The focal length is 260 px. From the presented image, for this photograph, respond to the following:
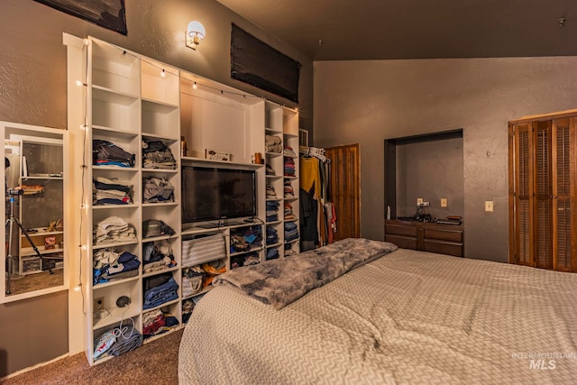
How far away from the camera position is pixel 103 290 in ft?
6.98

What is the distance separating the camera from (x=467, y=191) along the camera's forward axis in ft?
9.50

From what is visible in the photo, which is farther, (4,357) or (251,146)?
(251,146)

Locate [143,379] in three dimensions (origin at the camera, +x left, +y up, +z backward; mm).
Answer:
(951, -1226, -1712)

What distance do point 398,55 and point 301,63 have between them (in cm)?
143

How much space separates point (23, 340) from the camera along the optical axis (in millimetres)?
1812

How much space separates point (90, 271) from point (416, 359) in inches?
82.2

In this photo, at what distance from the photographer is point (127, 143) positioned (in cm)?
225

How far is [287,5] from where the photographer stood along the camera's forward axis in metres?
2.79

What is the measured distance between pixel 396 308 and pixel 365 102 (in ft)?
10.4

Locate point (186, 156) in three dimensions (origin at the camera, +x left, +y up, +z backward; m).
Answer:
(1.01, 0.36, -2.57)

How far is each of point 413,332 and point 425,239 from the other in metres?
2.48

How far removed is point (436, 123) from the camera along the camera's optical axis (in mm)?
3100

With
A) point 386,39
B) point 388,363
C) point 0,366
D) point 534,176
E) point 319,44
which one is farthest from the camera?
point 319,44

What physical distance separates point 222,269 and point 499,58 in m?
3.59

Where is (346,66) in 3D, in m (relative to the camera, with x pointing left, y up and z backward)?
(-0.87, 1.89, -3.90)

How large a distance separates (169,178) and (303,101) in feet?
8.36

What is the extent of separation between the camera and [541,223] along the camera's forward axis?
2.46 m

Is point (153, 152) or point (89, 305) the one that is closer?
point (89, 305)

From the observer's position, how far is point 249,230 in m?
2.98

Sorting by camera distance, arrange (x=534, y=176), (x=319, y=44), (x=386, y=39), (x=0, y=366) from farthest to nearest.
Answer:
(x=319, y=44)
(x=386, y=39)
(x=534, y=176)
(x=0, y=366)

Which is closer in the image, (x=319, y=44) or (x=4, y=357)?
(x=4, y=357)

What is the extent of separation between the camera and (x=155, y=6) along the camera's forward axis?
7.91 ft
